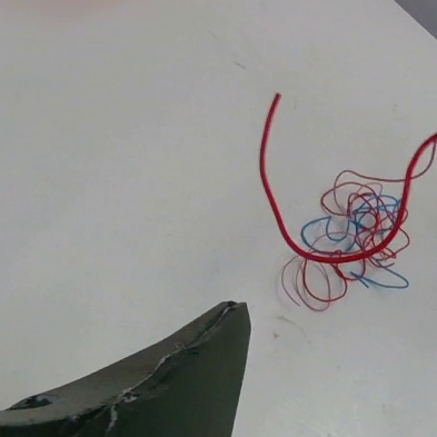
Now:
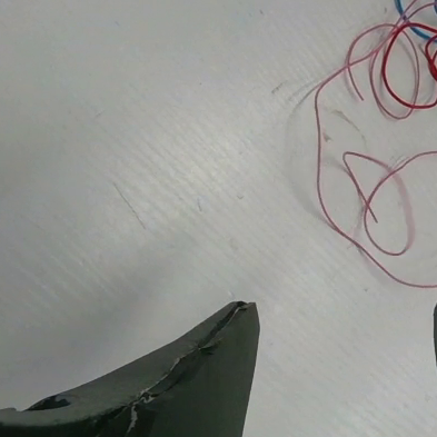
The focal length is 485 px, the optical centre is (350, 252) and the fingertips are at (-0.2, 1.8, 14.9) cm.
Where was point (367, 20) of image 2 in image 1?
[287, 256]
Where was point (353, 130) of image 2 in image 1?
[292, 326]
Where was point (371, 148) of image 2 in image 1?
[308, 334]
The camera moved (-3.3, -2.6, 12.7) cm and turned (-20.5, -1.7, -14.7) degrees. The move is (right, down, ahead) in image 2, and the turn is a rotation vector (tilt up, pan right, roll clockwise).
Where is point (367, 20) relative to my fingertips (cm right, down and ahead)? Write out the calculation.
Match in image 1: (287, 256)
Lens distortion: small
Without the rotation = (287, 256) rotated by (20.5, 1.7, 14.7) degrees = (322, 62)
Disparity in x = 322 - 367 = -45 px
Pixels from centre = 322 - 350 = -28 px
Depth = (focal length * move right - pixels from centre * move ahead) / disparity = (485 * (-3.3) - (-28) * 12.7) / (-45) = (-1600.5 - (-355.6)) / (-45) = -1244.9 / (-45) = 27.7 cm
Right of the camera = (x - centre x) * depth / focal length = (367 - 350) * 27.7 / 485 = 1.0 cm
Down from the camera = (y - centre y) * depth / focal length = (20 - 252) * 27.7 / 485 = -13.3 cm
From the fingertips = (right, down, depth) - fingertips = (1.0, -13.3, 27.7) - (-0.2, 1.8, 14.9) = (1.2, -15.1, 12.8) cm
Between the fingers? no
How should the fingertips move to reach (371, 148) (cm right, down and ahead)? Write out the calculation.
Match in image 1: (308, 334)
Lens distortion: small
Without the rotation = (308, 334) rotated by (20.5, 1.7, 14.7) degrees = (325, 149)
Disparity in x = 325 - 371 = -46 px
Pixels from centre = 325 - 350 = -25 px
Depth = (focal length * move right - pixels from centre * move ahead) / disparity = (485 * (-3.3) - (-25) * 12.7) / (-46) = (-1600.5 - (-317.5)) / (-46) = -1283 / (-46) = 27.9 cm
Right of the camera = (x - centre x) * depth / focal length = (371 - 350) * 27.9 / 485 = 1.2 cm
Down from the camera = (y - centre y) * depth / focal length = (148 - 252) * 27.9 / 485 = -6.0 cm
From the fingertips = (right, down, depth) - fingertips = (1.2, -6.0, 27.9) - (-0.2, 1.8, 14.9) = (1.4, -7.8, 13.0) cm
Between the fingers? no
